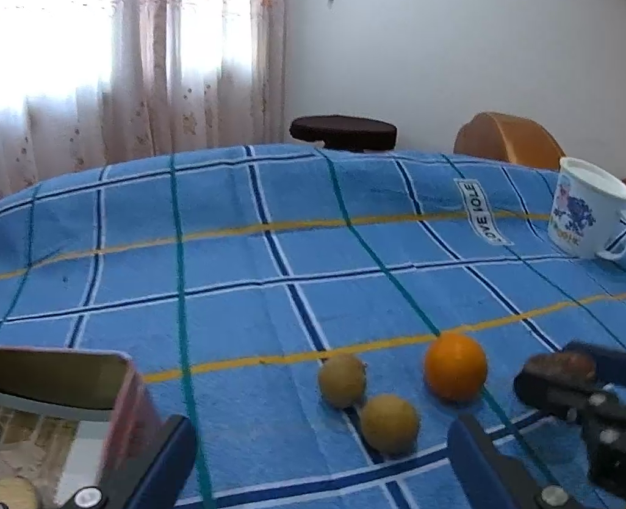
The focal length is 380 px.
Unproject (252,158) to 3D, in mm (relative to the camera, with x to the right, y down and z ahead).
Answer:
(-60, -98, 364)

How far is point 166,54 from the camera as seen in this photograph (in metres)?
1.266

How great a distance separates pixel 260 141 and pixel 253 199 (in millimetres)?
1979

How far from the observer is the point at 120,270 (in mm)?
278

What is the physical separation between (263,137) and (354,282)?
2.121 meters

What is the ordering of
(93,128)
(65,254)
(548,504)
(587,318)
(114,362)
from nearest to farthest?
1. (548,504)
2. (114,362)
3. (587,318)
4. (65,254)
5. (93,128)

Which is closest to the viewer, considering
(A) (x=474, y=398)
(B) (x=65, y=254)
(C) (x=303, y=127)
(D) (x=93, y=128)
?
(A) (x=474, y=398)

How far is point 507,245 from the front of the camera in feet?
1.164

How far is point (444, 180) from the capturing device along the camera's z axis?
387mm

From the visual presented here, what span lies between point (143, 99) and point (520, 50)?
85.00 inches

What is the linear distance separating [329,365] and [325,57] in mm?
2501

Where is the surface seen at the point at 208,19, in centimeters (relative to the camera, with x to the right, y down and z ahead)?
(-49.2, -115.7, 149.7)

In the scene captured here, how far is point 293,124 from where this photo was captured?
6.607ft

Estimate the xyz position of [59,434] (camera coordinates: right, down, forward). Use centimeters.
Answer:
(-13.2, 8.5, 14.2)

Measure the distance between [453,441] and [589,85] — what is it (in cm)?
274.7

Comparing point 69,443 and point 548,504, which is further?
point 69,443

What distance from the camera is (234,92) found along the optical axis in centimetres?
188.3

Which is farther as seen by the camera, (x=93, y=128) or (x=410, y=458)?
(x=93, y=128)

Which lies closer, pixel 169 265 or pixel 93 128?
pixel 169 265

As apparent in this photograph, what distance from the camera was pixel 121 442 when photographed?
107mm

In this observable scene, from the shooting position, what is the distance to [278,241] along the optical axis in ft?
1.054

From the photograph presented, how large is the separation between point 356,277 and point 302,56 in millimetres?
2424

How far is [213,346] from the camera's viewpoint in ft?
0.680
